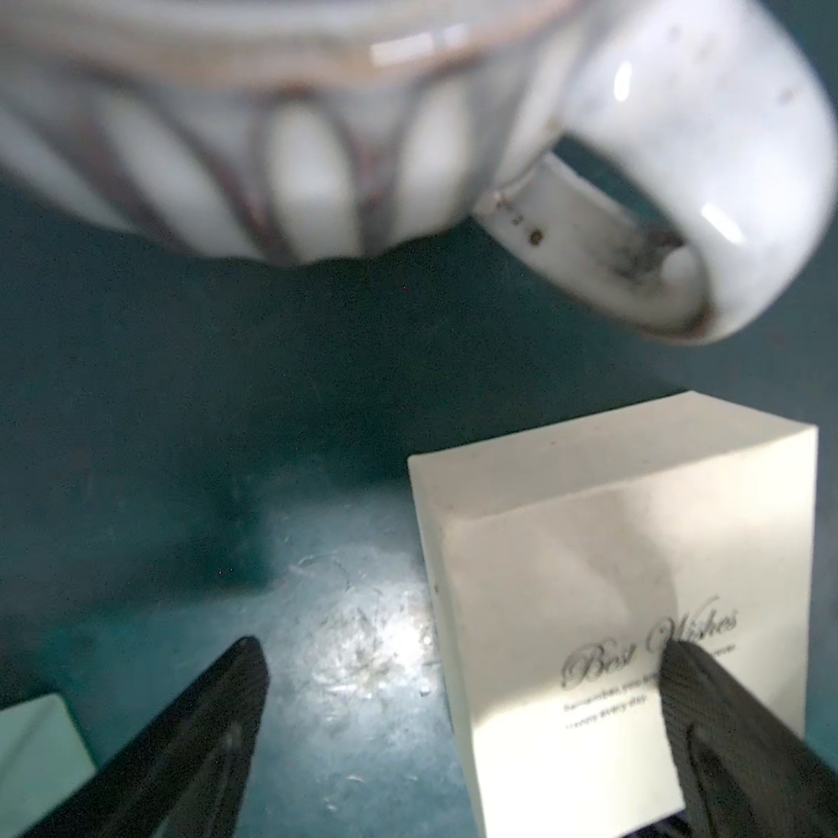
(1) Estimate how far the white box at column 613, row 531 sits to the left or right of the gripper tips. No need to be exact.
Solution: right by 1 in
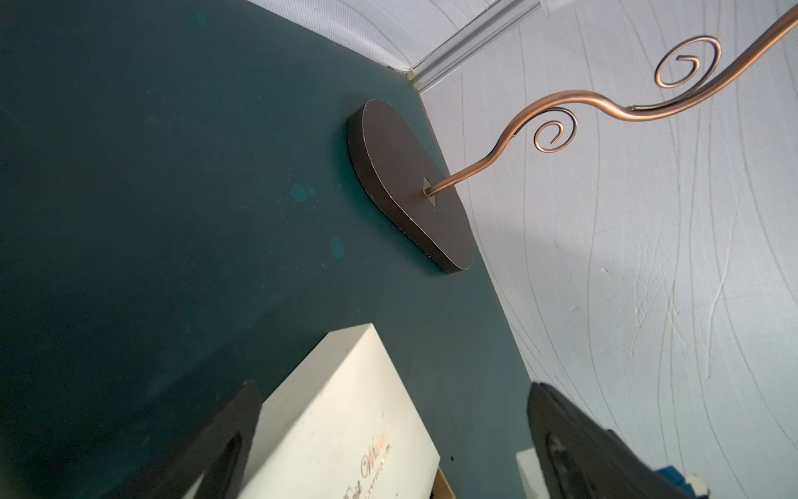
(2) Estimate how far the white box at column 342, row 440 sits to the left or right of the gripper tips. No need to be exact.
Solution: left by 1 in
